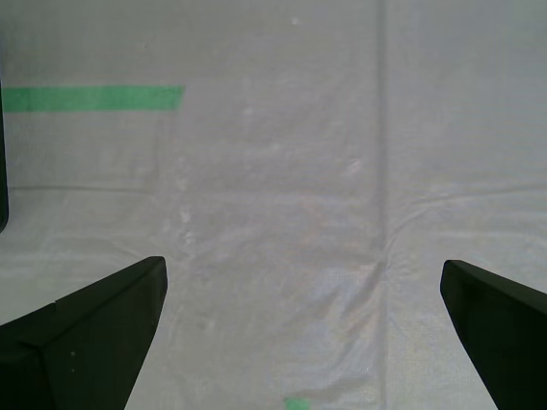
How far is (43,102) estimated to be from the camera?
28.5 cm

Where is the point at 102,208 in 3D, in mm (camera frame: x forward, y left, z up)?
(293, 135, -3)

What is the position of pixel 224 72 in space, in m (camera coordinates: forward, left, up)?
(0.294, 0.039, 0.105)

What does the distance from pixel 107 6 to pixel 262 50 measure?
0.124m

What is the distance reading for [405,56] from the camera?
0.305 metres

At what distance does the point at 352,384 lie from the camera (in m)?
0.316

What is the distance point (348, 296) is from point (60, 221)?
0.790ft

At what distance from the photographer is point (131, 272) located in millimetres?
91

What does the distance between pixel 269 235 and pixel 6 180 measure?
209mm

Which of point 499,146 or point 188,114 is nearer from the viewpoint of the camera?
point 188,114

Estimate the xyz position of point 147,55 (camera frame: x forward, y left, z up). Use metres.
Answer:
(0.289, 0.098, 0.117)

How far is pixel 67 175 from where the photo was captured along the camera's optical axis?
28.9cm

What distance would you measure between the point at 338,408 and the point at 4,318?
0.283 m

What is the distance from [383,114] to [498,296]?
0.246 m

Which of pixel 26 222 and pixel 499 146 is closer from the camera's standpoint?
pixel 26 222

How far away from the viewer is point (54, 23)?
28.2 centimetres

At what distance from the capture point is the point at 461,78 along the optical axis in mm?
309

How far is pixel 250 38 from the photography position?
294 millimetres

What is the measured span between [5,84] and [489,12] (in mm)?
393

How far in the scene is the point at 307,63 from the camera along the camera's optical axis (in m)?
0.299
